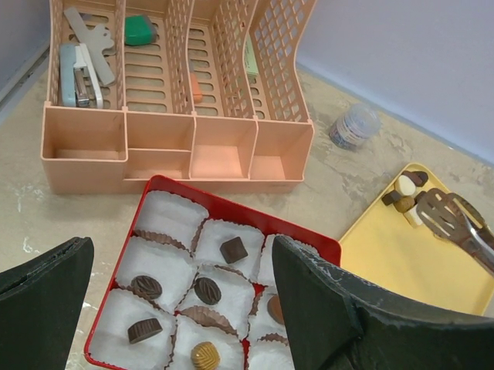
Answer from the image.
<question>If I push the chocolate at (x=147, y=327) from its left side, will it move toward the centre or away from the centre of the photo?</question>
<answer>toward the centre</answer>
<question>If this image were projected onto a see-through screen, is the chocolate at (x=147, y=327) on the right or left for viewers on the projector's side?</question>
<answer>left</answer>
